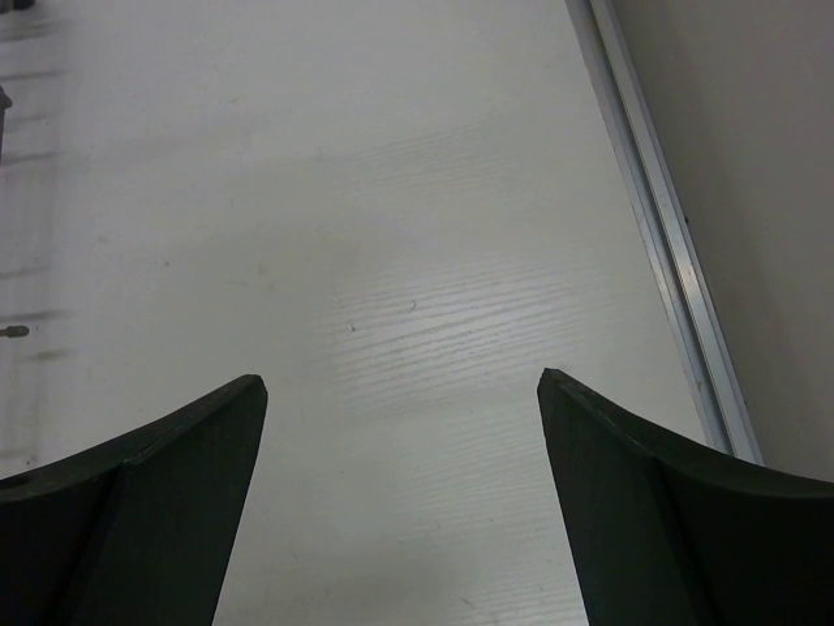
With respect to the gripper tips, the lateral displacement of the metal strip is 163mm right.
Only counting the approach direction, the metal strip is forward of the fingertip plane by 144mm.
